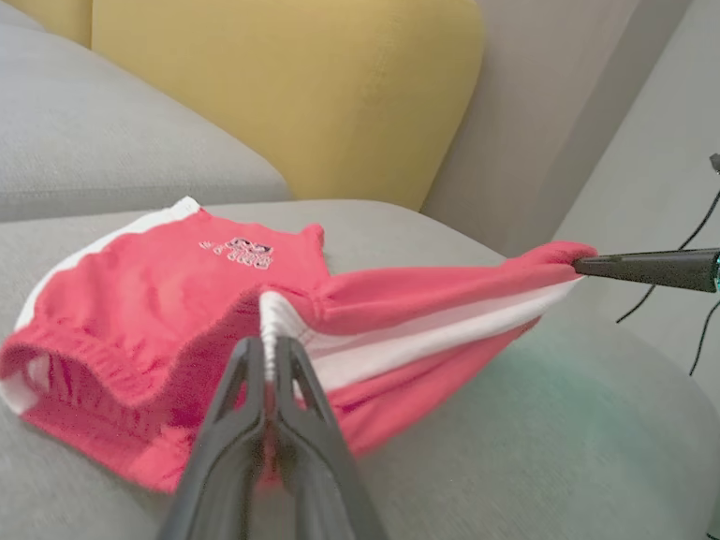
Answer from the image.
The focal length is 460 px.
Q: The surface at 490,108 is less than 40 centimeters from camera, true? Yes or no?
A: no
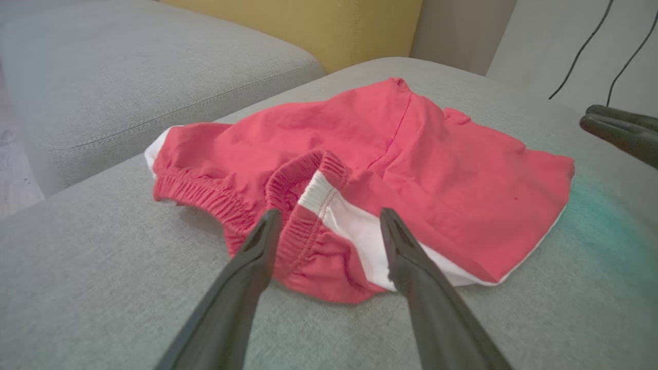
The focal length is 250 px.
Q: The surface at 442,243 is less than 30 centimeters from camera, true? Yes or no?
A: yes
